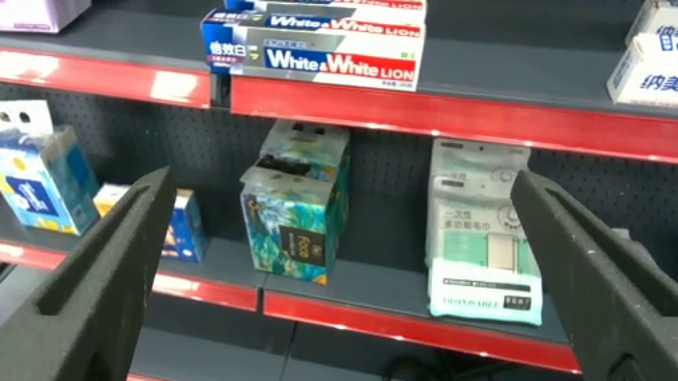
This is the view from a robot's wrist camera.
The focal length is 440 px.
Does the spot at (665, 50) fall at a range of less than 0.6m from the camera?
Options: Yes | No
Yes
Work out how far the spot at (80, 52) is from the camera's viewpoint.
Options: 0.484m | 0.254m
0.484m
